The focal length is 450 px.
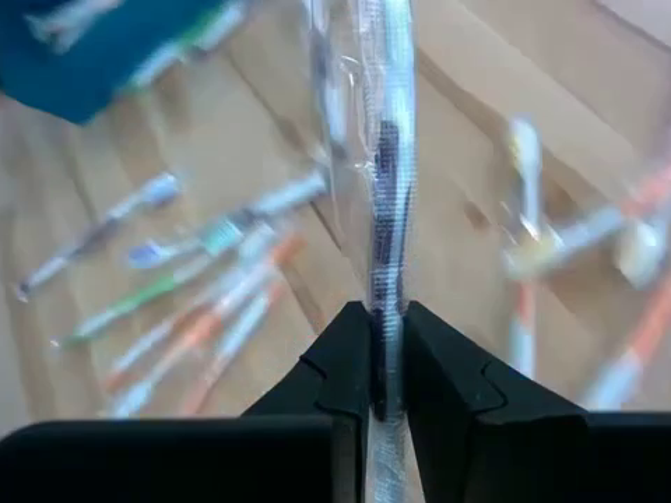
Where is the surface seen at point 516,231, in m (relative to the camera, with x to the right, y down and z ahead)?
(0.107, -0.012, 0.265)

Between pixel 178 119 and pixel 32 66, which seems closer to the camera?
pixel 178 119

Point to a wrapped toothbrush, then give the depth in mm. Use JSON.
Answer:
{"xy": [387, 210], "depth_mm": 89}

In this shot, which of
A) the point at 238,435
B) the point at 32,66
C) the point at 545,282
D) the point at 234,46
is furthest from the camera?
the point at 32,66

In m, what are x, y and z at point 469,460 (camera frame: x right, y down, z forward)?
(0.018, 0.028, 0.061)

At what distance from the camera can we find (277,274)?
324mm

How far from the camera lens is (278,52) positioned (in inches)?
15.17

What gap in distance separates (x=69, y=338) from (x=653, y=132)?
0.451 metres

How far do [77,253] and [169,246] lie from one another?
0.108 metres

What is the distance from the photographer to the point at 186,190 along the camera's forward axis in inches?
15.10

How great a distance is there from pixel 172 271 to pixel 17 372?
17.8 cm

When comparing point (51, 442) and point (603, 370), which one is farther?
point (603, 370)

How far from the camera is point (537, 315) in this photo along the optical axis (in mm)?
248

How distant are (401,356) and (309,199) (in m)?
0.247

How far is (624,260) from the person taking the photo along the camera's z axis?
22.8 cm

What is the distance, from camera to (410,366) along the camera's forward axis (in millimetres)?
89

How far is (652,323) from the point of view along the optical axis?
22.1 centimetres

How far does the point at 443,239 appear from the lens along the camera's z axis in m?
0.282
